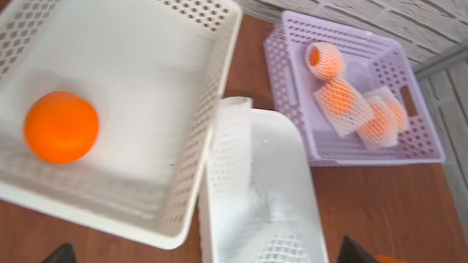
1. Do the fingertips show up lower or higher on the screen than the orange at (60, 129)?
In the frame, the fingertips appear lower than the orange at (60, 129).
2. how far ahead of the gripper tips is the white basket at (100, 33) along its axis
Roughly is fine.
339 mm or so.
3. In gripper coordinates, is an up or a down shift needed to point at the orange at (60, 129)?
You'd move down.
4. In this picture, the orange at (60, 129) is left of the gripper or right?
Left, I think.
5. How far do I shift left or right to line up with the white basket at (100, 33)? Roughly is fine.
Best guess: 164 mm to the left.
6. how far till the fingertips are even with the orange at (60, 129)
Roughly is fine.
Something like 180 mm.
